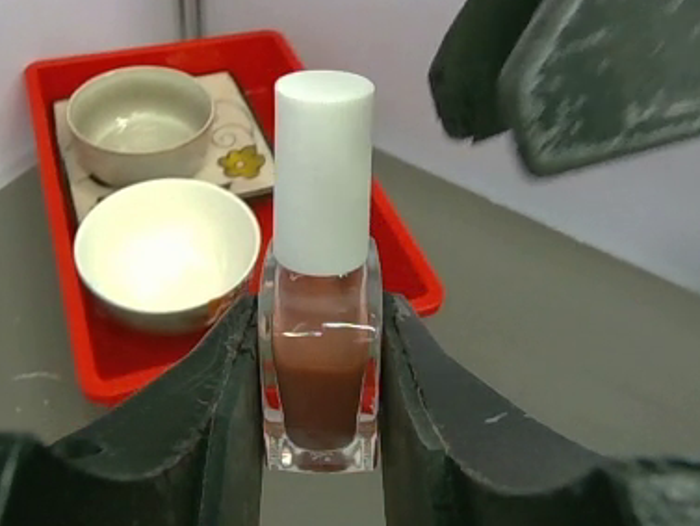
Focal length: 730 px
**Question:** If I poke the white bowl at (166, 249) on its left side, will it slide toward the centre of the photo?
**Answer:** yes

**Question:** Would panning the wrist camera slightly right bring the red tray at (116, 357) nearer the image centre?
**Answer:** no

